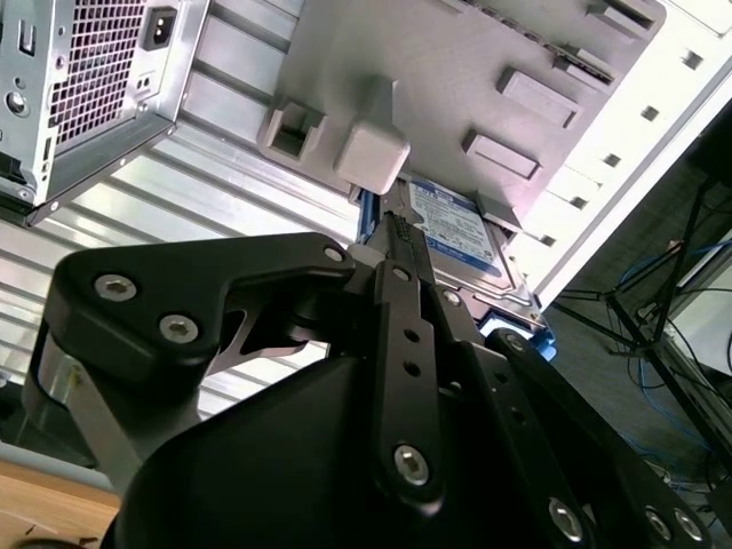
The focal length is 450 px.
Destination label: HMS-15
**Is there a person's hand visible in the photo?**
No, none is visible.

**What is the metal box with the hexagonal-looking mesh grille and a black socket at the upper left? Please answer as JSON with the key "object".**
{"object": "computer power supply"}

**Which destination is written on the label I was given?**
HMS-15

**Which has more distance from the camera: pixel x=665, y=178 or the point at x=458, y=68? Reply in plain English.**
Looks like pixel x=665, y=178.

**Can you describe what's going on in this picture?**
A black multi-fingered robot gripper reaches into an open metal computer case, toward a hard drive with a blue-and-white label. A power supply with a mesh grille sits at the upper left, and a large grey panel lies behind the drive. Cables and a dark stand are visible on the floor at the right.

